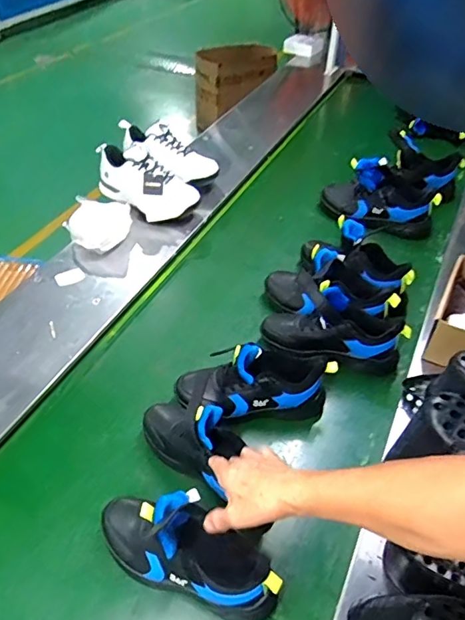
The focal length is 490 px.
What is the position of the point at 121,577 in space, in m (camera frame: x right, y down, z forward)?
(-0.153, 0.369, 0.629)

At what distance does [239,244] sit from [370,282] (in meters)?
0.361

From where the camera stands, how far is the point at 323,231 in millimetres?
1293

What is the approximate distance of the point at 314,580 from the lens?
0.644 meters

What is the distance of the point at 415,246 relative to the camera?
124.4 cm

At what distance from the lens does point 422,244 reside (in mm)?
1260

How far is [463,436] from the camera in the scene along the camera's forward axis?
0.556m

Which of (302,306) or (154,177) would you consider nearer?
(302,306)

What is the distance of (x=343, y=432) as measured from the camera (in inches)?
32.48

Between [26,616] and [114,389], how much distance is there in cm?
39.9

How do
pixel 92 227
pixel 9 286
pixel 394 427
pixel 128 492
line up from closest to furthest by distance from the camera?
1. pixel 128 492
2. pixel 394 427
3. pixel 92 227
4. pixel 9 286

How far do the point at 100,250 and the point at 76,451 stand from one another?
1.712 feet

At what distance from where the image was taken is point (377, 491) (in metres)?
0.430

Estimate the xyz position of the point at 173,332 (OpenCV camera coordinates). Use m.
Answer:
(-0.118, 0.047, 0.973)

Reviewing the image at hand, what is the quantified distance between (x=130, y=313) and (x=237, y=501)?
1.996 feet

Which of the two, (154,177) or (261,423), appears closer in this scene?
(261,423)

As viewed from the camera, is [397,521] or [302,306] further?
[302,306]

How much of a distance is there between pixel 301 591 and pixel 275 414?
28.6cm

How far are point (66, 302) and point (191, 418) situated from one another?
497mm

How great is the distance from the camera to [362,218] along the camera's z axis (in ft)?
4.345

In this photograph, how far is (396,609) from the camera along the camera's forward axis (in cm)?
48.5

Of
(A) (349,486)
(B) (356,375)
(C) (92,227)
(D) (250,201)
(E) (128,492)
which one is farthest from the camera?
(D) (250,201)

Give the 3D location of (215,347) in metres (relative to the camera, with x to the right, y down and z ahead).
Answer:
(-0.033, 0.075, 0.938)
